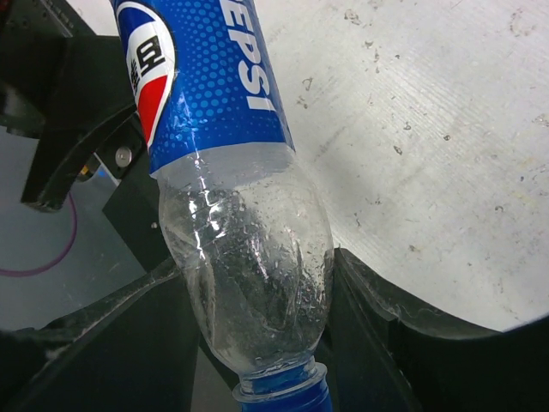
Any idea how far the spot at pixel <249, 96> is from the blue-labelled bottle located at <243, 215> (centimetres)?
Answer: That's roughly 3.9 cm.
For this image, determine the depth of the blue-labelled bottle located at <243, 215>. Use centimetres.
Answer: Roughly 10.8 cm from the viewpoint.
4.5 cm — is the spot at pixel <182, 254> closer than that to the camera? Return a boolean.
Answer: false
